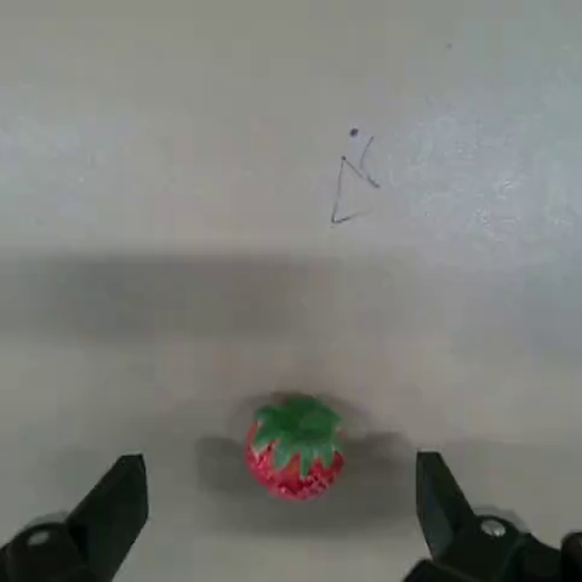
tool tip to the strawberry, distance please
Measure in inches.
0.4

